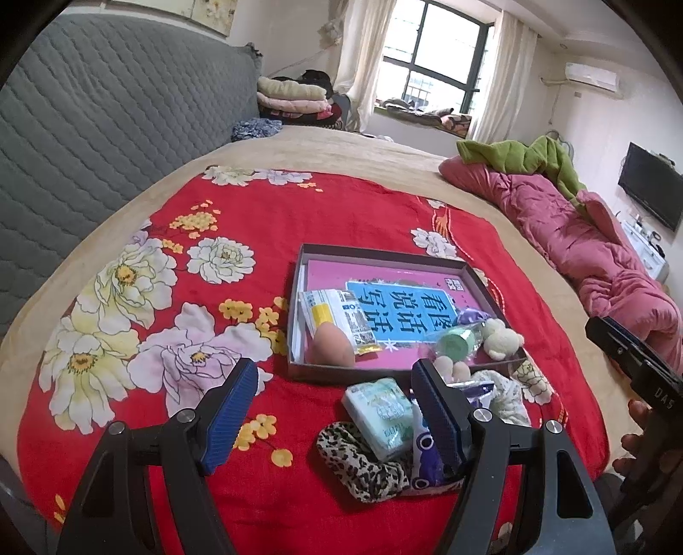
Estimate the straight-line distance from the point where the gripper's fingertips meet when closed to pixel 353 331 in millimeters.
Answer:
172

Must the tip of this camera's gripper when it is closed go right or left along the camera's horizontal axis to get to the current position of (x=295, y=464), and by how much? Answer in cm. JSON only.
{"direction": "left", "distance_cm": 3.5}

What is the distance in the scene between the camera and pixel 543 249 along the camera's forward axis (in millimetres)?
706

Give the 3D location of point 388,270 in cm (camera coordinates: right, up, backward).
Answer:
(8.7, 3.8, -43.8)

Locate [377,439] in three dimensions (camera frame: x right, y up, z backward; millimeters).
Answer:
(32, -116, -185)

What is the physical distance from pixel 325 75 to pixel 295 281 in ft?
8.917

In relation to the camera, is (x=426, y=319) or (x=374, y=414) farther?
(x=426, y=319)

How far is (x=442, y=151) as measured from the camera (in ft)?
8.449

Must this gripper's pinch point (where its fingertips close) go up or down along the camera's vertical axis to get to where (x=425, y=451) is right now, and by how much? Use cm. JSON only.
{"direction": "down", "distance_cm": 8.9}

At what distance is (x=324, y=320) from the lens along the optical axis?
30.5 centimetres

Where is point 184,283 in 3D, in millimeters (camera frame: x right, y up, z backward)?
(-205, 12, -312)

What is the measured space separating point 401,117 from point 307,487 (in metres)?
3.103

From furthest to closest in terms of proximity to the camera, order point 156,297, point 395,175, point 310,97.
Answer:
point 310,97
point 395,175
point 156,297

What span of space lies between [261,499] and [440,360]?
21.1 centimetres

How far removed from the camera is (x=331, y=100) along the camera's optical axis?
199.9 centimetres

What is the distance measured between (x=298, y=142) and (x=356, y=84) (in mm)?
1674

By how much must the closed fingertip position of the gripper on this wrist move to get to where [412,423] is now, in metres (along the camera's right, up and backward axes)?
(0.062, -0.073, -0.062)

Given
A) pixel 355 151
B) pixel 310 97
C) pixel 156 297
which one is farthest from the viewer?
pixel 310 97

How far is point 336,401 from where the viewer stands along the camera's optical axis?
24.1 centimetres

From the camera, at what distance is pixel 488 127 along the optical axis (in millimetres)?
2215

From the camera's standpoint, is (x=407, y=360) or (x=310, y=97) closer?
(x=407, y=360)

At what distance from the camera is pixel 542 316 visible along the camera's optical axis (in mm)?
410

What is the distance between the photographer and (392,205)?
0.626 metres

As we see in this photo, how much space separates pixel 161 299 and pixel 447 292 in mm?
431

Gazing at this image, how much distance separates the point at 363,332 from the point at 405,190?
2.093 feet

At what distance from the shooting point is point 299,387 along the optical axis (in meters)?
0.243

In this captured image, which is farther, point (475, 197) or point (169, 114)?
point (475, 197)
